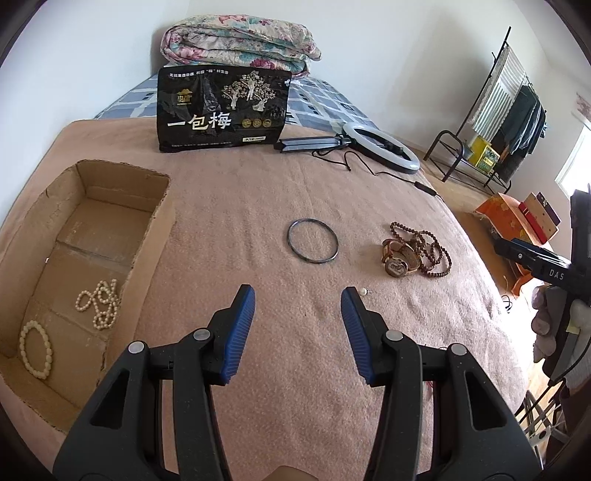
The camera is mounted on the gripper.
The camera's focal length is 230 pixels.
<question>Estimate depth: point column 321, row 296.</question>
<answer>approx. 24.2 centimeters</answer>
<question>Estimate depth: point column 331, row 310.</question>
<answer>approx. 23.5 centimeters</answer>
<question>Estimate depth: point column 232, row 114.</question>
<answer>approx. 35.0 centimeters</answer>
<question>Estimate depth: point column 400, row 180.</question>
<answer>approx. 50.9 centimeters</answer>
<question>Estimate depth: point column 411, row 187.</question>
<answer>approx. 50.5 centimeters</answer>
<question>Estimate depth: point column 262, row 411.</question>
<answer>approx. 14.8 centimeters</answer>
